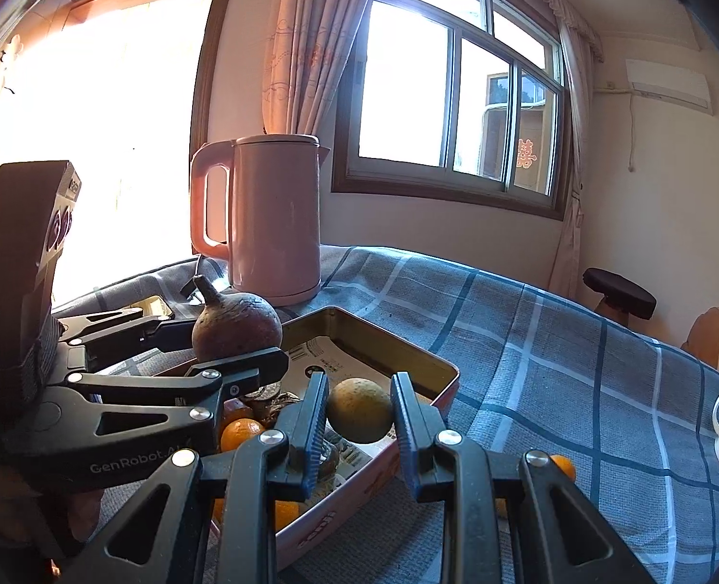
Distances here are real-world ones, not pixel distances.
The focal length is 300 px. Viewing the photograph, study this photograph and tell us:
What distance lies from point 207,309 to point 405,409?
0.366ft

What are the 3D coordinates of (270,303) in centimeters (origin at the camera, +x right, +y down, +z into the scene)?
(-12.0, 1.5, 38.7)

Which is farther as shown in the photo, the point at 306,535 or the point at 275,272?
the point at 275,272

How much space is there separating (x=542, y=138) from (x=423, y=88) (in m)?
1.139

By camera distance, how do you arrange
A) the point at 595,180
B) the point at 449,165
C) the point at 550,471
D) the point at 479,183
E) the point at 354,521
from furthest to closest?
the point at 595,180, the point at 479,183, the point at 449,165, the point at 354,521, the point at 550,471

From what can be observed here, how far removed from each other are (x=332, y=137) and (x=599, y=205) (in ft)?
6.957

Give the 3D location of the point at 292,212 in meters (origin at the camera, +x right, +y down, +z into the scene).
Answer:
(-0.087, -0.104, 0.366)

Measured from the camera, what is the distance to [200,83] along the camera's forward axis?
73.5 cm

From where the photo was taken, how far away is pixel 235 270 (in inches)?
15.30

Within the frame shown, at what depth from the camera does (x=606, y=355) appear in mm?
265

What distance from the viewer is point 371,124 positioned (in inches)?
45.12

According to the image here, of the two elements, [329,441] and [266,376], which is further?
[329,441]

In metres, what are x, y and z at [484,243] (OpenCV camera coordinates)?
(0.719, -0.283, 1.583)

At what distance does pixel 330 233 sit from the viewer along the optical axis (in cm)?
117.5

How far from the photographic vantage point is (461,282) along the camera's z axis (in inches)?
15.43

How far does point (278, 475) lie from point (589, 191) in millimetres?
2648

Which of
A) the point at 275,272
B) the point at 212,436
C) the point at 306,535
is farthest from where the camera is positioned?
the point at 275,272

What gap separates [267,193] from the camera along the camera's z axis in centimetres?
34.5

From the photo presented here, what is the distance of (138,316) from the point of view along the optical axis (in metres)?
0.150

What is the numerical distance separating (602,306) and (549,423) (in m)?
1.914

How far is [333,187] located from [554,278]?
73.94 inches

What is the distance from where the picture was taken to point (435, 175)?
1332 millimetres

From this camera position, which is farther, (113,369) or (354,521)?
(113,369)
